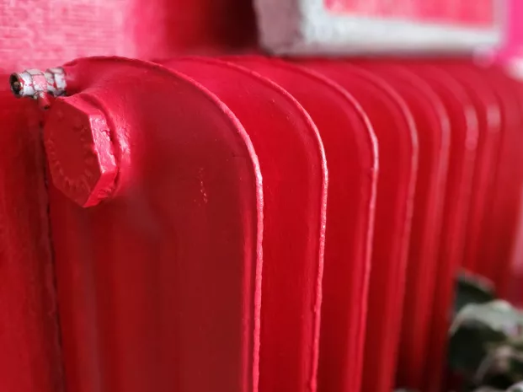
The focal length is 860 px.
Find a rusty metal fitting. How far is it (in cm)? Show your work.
Pixel: (80, 150)
Edge pixels: (69, 96), (91, 206)
Apparent span = √((91 - 69)² + (206 - 96)²) = 112 px
Physical span ≈ 5.1 cm
Depth = focal length · physical span / apparent span = 860 · 5.1 / 112 = 39.2 cm
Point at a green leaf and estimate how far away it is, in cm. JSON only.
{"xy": [497, 317], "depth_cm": 57.0}
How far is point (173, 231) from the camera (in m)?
0.41
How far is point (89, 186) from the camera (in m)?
0.39
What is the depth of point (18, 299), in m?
0.44
